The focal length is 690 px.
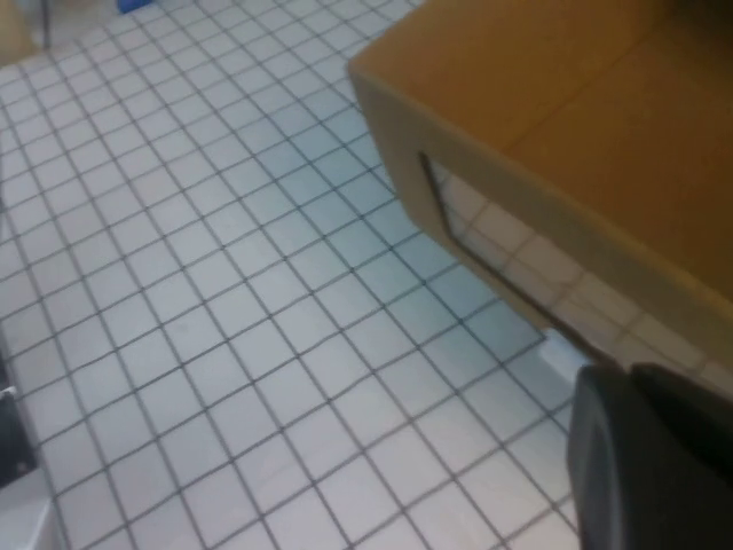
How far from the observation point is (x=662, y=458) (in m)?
0.087

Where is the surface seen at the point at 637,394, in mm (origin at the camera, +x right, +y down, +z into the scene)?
(41, 17, 103)

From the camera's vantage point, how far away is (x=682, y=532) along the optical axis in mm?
73

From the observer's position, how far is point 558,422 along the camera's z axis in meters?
0.450

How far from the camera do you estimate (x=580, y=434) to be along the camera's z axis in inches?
4.37

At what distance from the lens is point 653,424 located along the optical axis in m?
0.094

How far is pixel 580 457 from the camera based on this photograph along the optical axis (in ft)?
0.363

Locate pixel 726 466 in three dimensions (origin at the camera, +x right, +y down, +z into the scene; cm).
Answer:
(4.5, 2.3, 8.6)

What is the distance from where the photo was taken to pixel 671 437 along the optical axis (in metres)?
0.092

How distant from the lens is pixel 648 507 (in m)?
0.078

